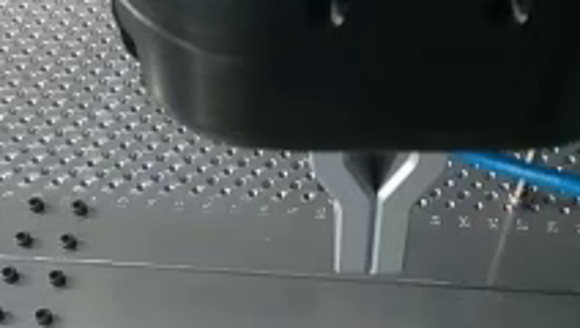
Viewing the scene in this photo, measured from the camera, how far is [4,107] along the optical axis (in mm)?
651

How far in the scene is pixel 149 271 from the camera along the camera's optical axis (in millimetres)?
542

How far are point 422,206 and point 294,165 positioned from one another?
0.324ft

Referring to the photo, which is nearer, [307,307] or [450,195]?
[307,307]

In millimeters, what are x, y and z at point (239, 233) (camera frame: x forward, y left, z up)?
(565, 35, -48)

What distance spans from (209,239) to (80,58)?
0.730ft

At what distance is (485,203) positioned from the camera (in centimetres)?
58.4

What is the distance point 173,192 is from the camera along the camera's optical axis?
591 millimetres

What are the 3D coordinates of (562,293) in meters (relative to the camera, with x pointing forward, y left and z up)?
(0.531, -0.176, -0.084)

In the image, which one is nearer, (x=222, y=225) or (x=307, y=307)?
(x=307, y=307)

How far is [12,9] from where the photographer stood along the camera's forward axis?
737 mm

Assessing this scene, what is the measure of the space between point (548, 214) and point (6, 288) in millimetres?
367

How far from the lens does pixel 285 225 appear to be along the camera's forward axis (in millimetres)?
569

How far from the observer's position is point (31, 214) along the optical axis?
22.69 inches

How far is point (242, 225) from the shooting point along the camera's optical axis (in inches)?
22.42

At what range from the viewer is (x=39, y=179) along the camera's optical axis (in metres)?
0.60

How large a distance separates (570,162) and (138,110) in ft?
1.08

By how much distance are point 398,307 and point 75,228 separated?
0.737 feet

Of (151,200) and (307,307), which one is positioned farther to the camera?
(151,200)

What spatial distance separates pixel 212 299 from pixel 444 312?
0.486 feet

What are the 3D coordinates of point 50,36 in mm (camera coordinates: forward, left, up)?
(712, 201, 106)
